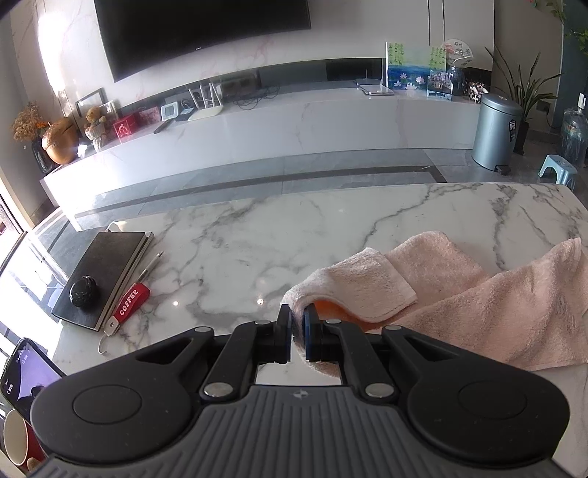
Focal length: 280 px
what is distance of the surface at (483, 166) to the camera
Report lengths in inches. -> 47.3
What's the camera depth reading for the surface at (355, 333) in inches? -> 3.7
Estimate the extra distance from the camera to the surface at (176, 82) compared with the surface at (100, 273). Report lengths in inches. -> 36.7
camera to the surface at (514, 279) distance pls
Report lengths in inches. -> 10.3
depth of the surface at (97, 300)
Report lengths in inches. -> 13.3
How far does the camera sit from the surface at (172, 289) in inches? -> 14.6
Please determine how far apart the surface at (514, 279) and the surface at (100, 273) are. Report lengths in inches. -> 24.3
